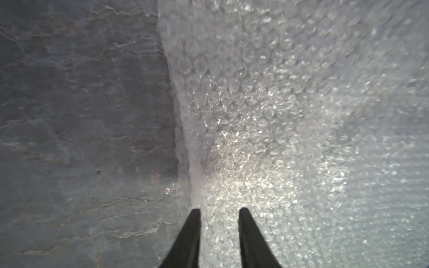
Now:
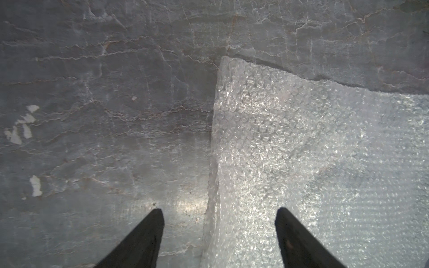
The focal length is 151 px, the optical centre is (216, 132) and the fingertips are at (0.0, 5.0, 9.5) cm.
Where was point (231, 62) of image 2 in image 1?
out of view
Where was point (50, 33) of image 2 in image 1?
out of view
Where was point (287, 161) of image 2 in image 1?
[301, 96]
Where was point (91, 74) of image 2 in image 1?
out of view
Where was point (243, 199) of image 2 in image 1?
[232, 159]
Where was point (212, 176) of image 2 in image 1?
[179, 127]
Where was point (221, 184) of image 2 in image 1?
[193, 135]
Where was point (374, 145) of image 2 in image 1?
out of view
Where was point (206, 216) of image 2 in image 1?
[178, 185]
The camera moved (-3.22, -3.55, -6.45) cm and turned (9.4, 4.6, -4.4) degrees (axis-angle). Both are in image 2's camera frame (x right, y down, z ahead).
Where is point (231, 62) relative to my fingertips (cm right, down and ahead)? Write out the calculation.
Same point in image 1: out of view, so can't triangulate
Estimated depth ~ 16.9 cm
Right of the camera ~ 1.7 cm
Down from the camera ~ -7.3 cm
From the fingertips = (right, down, depth) - fingertips = (1.7, -7.3, 16.9) - (0.0, 5.0, 9.5) = (1.7, -12.3, 7.4) cm
Between the fingers? no
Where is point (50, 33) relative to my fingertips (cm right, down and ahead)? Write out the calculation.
Same point in image 1: out of view, so can't triangulate
Estimated depth ~ 13.5 cm
Right of the camera ~ -15.0 cm
Down from the camera ~ -8.3 cm
From the fingertips = (right, down, depth) - fingertips = (-15.0, -8.3, 13.5) - (0.0, 5.0, 9.5) = (-15.0, -13.3, 4.0) cm
Between the fingers? no
